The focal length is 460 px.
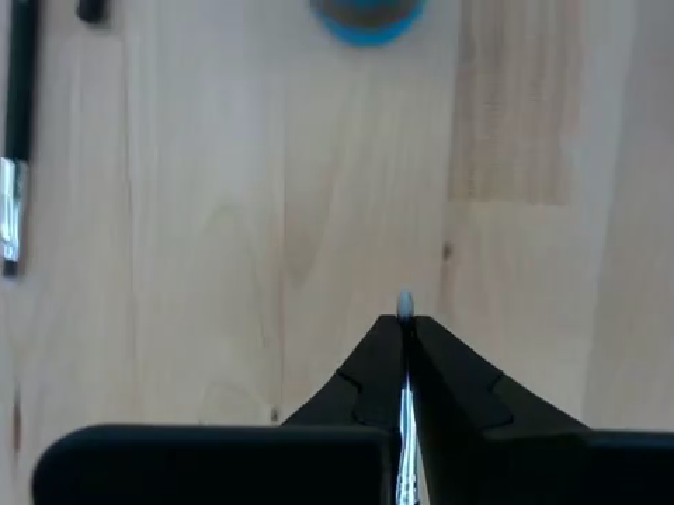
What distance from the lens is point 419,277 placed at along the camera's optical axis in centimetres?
13.5

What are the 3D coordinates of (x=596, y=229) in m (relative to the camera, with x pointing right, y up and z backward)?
(0.075, 0.007, -0.128)

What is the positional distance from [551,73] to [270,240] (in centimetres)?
9.2

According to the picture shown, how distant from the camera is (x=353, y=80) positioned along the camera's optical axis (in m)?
0.128

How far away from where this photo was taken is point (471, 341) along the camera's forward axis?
0.446 ft

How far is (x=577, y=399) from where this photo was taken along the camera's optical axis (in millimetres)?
136

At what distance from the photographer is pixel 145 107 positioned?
134 mm

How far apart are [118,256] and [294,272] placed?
5.5cm

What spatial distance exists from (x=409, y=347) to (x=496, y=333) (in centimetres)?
5.7

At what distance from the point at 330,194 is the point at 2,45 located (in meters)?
0.104

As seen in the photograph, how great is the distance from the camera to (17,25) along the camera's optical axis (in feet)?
0.428

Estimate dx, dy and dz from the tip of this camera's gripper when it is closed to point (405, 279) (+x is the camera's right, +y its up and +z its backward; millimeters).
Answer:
(5, 12, -26)

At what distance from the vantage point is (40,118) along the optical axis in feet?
0.452

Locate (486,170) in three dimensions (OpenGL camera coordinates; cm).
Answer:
(4.3, 2.3, -12.8)

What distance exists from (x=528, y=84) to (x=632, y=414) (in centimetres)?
10.5

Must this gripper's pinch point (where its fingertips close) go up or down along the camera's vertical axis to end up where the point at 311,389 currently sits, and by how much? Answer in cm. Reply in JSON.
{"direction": "down", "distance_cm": 2.3}

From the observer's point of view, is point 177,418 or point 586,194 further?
point 177,418

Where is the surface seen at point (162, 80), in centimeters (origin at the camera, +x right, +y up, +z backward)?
(-5.0, 4.9, -13.3)

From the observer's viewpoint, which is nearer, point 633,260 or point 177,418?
point 633,260

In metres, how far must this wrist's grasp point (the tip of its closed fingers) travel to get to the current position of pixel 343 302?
0.033

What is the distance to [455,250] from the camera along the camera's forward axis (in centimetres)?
13.2

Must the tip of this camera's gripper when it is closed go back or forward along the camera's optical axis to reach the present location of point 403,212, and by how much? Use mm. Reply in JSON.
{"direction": "forward", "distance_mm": 23}

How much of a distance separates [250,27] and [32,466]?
0.160 meters

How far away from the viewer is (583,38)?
12.0cm

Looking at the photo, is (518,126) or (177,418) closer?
(518,126)
